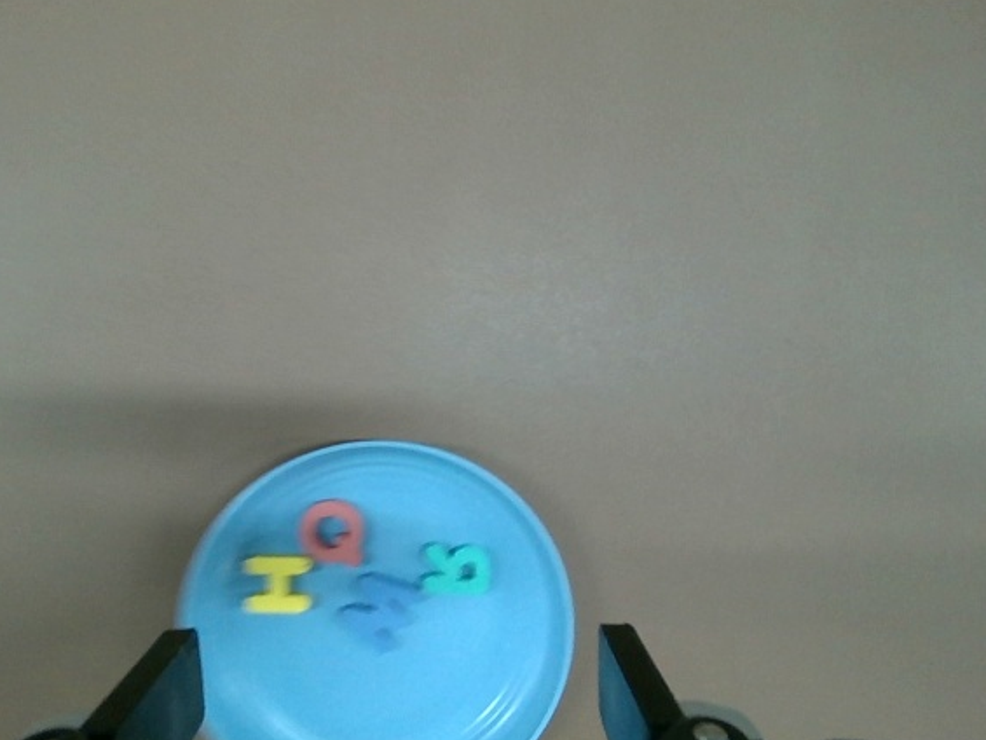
Operator: What distance separates the red round uppercase letter at 346,550 from the camera? Use centimetres. Reply in plain English.
Robot: 35.1cm from the camera.
Operator: What would you say the width of the red round uppercase letter at 346,550 is? Use centimetres. Reply in plain English.
Robot: 3.3cm
Operator: Could you work out the distance between the red round uppercase letter at 346,550 and the blue plate at 397,678? Use centimetres. Reply in plain English.
Robot: 7.6cm or so.
